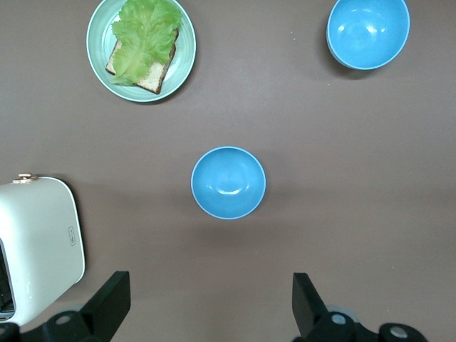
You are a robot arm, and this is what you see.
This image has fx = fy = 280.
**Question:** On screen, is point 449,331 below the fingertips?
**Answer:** Yes.

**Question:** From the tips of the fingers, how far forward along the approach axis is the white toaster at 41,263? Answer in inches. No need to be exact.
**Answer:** The forward distance from the fingertips along the gripper's axis to the white toaster at 41,263 is 11 inches.

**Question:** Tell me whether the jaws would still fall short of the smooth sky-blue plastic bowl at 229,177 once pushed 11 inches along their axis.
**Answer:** Yes.

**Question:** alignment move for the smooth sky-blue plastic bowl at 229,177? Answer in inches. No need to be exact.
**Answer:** Before approaching the smooth sky-blue plastic bowl at 229,177, the arm must first move 0 inches right and 1 inch up.

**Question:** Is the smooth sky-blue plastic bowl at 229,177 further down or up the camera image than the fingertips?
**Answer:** The smooth sky-blue plastic bowl at 229,177 is further up in the camera image.

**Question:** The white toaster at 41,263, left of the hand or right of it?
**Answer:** For alignment with the white toaster at 41,263, the direction of travel is left.

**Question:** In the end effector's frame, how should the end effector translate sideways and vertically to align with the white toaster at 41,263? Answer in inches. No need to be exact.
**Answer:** The sideways and vertical offset from the gripper's axis to the white toaster at 41,263 is 12 inches left and 4 inches down.

